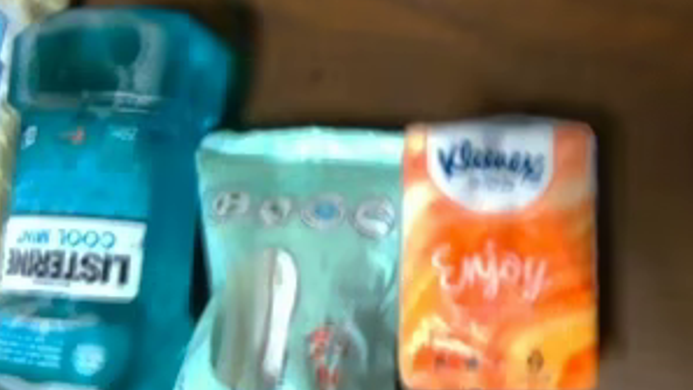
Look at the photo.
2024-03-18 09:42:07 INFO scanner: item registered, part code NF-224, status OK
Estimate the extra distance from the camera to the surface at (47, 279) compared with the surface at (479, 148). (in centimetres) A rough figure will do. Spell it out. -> Five centimetres
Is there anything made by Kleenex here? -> Yes, there is
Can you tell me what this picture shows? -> A blue Listerine bottle, a pale green packet and an orange Kleenex pack lie side by side on a brown surface.
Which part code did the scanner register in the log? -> The scanner registered part code NF-224.
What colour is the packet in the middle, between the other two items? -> Pale mint green
